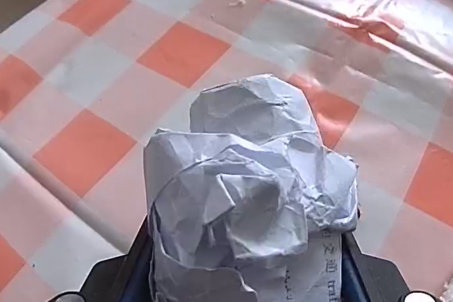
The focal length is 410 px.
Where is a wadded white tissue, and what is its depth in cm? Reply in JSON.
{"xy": [251, 202], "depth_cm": 8.0}
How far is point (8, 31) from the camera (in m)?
0.351
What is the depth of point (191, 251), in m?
0.080
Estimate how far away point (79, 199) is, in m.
0.245
